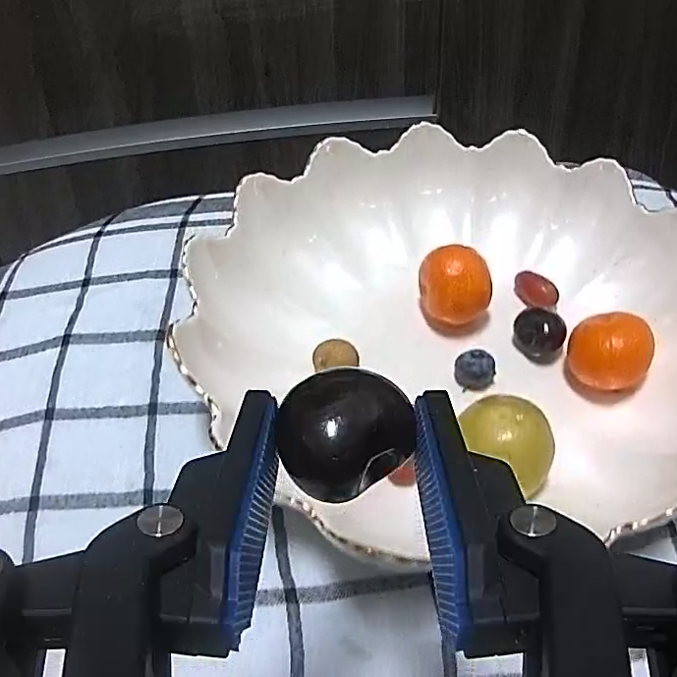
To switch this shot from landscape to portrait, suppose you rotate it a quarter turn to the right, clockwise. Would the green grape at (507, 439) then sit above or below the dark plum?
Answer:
below
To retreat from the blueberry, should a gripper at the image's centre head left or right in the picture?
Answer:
left
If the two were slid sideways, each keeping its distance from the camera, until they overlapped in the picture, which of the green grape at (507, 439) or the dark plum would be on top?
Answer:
the dark plum
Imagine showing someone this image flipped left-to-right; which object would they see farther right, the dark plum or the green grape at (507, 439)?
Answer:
the dark plum
